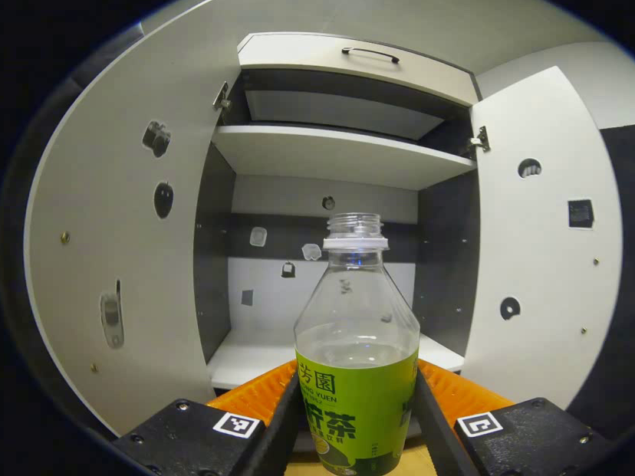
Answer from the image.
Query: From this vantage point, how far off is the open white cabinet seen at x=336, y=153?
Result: 43.9 cm
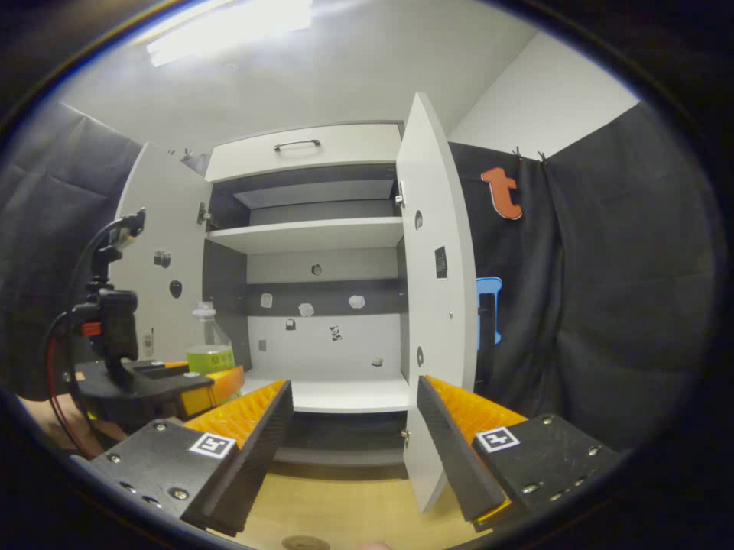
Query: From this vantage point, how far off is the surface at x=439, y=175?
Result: 25.2 cm
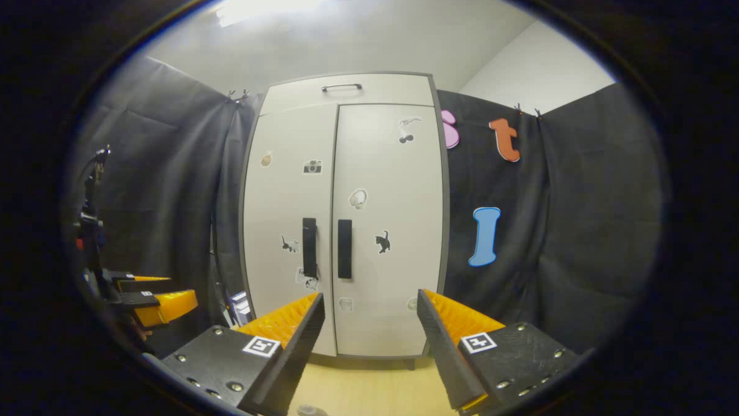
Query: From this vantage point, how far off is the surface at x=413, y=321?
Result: 39.2 cm
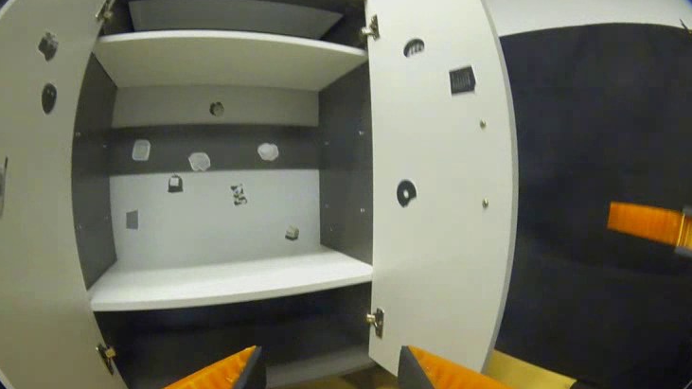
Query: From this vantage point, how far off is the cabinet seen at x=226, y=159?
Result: 62.6 cm
